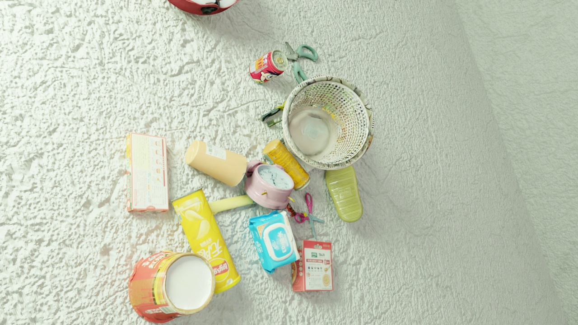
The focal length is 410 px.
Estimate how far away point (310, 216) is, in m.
1.141
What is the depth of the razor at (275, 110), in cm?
115.2
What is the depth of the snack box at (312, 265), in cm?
108.6
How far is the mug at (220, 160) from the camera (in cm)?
93.1
